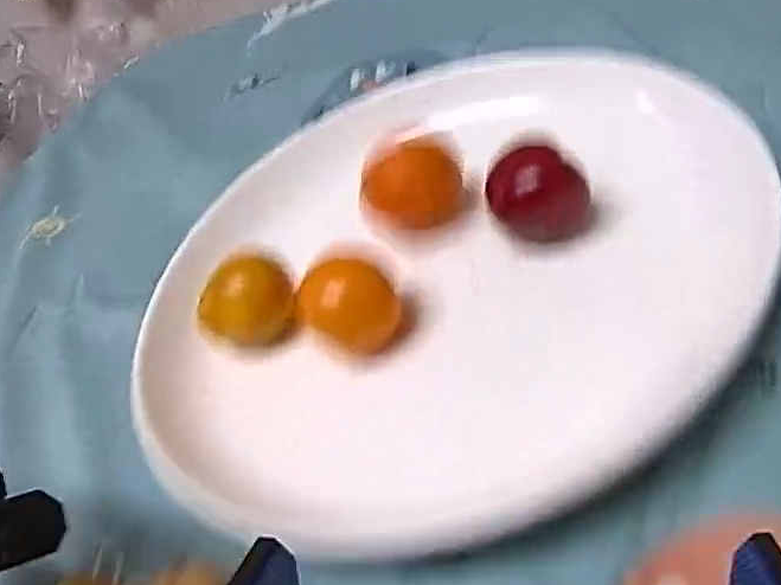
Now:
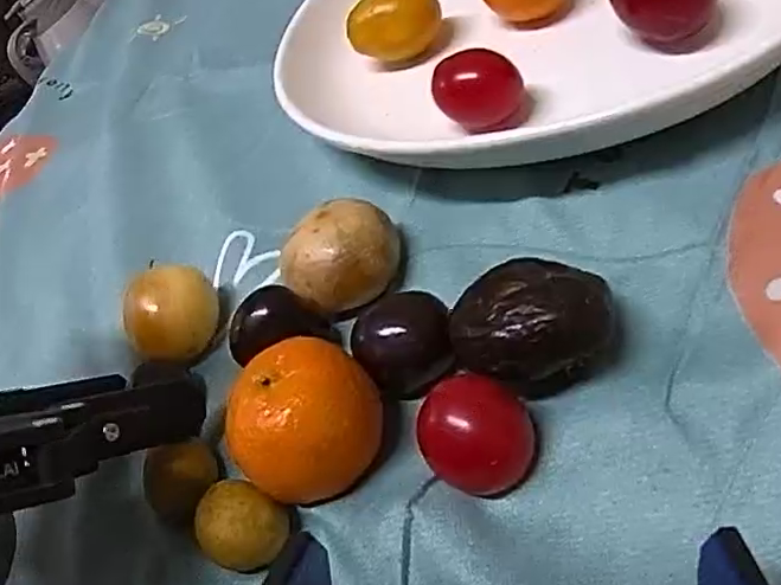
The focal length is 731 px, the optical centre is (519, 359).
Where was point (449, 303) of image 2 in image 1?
out of view
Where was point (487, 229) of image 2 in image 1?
out of view
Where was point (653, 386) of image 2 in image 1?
out of view
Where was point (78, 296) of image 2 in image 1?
out of view
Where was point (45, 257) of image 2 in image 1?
out of view
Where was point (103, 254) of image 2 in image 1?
out of view
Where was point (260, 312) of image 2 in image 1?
out of view
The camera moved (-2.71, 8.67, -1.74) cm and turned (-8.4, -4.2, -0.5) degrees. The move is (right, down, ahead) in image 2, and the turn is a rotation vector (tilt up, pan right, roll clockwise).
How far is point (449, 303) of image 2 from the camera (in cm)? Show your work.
In image 1: out of view, so can't triangulate
Depth by eye ~ 22.9 cm
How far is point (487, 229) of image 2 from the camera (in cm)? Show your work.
In image 1: out of view, so can't triangulate
Depth by eye ~ 24.0 cm
